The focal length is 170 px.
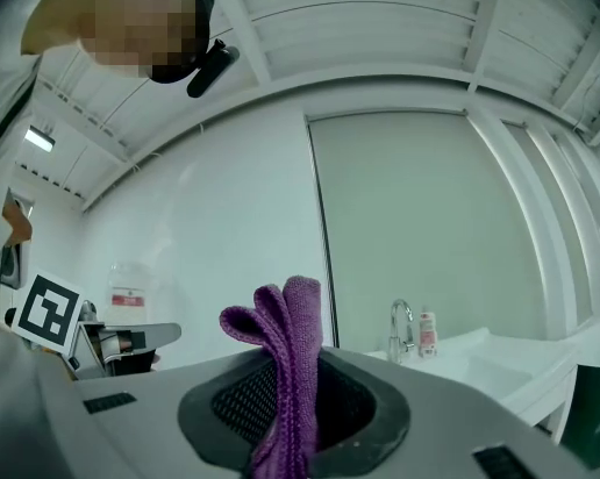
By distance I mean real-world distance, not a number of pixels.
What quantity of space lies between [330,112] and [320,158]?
0.531 meters

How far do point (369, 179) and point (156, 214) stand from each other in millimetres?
1633

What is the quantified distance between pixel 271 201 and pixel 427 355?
103.7cm

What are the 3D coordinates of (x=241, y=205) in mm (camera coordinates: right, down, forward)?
(-347, -208, 1012)

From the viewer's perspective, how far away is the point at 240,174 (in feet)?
3.638

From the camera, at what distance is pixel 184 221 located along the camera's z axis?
108.7cm

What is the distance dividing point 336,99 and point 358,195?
914 millimetres

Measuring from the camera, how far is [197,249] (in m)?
0.975

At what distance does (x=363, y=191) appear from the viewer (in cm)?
105.0

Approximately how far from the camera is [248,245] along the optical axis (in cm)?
90.3

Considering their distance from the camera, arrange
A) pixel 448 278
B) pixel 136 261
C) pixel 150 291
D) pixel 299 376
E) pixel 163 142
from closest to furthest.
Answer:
pixel 299 376 → pixel 448 278 → pixel 150 291 → pixel 136 261 → pixel 163 142

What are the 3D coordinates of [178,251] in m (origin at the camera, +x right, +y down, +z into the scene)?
(-0.793, 0.065, 1.008)

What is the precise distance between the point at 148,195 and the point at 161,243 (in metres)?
0.678

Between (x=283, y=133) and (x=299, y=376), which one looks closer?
(x=299, y=376)

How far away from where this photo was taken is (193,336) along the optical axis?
2.572 feet

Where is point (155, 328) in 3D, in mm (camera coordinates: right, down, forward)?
(-173, 101, 155)

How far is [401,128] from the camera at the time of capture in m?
1.179

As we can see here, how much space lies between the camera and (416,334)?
0.586 m

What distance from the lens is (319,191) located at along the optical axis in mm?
1103

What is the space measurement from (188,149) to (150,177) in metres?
0.537

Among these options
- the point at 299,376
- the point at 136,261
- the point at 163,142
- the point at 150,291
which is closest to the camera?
the point at 299,376

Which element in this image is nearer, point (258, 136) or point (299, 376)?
point (299, 376)

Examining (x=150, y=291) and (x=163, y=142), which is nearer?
(x=150, y=291)
